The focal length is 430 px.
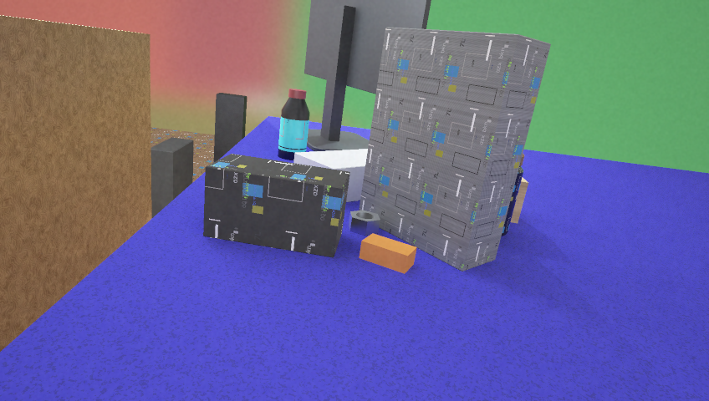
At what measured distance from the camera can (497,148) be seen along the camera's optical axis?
0.39 meters

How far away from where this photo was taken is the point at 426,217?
448mm

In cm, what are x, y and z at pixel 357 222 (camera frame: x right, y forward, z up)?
(0.3, 47.6, -2.4)

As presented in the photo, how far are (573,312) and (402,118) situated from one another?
0.25 metres

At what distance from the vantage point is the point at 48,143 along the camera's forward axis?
78.1cm

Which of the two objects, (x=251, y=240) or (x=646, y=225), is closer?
(x=251, y=240)

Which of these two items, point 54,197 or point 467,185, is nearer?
point 467,185

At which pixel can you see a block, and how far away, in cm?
(388, 252), 40.4 cm

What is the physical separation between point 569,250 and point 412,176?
224 mm

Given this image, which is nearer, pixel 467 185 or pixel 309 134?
pixel 467 185

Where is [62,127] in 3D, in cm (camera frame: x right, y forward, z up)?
(-55.1, 81.5, 13.8)

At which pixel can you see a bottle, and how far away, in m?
(293,125), 0.740 m

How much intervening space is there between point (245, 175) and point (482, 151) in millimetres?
216

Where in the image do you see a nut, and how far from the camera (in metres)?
[364, 225], 0.473 metres

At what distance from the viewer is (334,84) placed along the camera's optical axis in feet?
2.93

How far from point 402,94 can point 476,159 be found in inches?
4.46

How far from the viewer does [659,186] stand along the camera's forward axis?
1.00m

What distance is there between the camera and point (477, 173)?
1.302 feet

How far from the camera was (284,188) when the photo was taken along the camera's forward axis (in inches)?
15.59

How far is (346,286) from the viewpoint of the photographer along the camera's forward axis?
1.198ft

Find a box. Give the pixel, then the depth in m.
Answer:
[275,204], 0.402 m
